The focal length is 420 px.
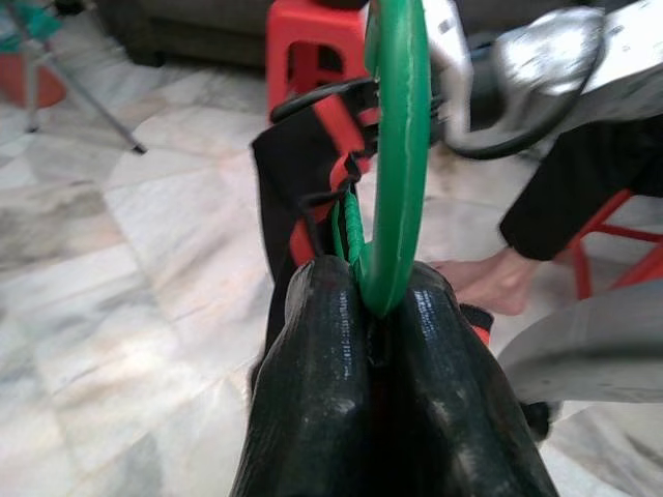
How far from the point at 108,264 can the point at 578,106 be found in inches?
41.63

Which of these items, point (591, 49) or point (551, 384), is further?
point (551, 384)

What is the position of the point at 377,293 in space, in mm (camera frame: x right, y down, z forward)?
(7, 7, 67)

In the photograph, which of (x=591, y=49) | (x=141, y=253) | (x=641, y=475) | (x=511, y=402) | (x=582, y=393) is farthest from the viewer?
(x=141, y=253)

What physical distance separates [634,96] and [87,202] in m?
1.240

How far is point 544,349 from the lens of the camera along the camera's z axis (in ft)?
1.154

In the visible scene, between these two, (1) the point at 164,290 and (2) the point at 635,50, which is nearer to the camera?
(2) the point at 635,50

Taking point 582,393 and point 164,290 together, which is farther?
point 164,290

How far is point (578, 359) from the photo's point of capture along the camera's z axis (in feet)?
1.041

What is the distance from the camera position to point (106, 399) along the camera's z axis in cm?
84.1

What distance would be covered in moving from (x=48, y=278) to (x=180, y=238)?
31.4cm

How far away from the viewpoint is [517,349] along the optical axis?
39.4 cm

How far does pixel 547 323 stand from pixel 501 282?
456 millimetres

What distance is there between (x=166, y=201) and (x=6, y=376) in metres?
0.540

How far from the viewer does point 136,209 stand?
3.740 feet

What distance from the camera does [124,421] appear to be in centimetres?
81.7

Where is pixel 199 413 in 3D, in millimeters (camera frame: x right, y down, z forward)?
(-267, 332, 833)

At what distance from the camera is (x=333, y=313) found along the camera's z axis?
0.210 feet

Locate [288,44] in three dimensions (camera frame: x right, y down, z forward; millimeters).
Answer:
(-119, -542, 1107)

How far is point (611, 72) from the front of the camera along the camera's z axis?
8.94 inches

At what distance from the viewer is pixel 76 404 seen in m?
0.833

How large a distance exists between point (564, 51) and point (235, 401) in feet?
2.699

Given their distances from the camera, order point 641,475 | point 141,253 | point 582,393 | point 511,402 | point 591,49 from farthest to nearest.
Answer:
point 141,253 > point 641,475 > point 582,393 > point 591,49 > point 511,402
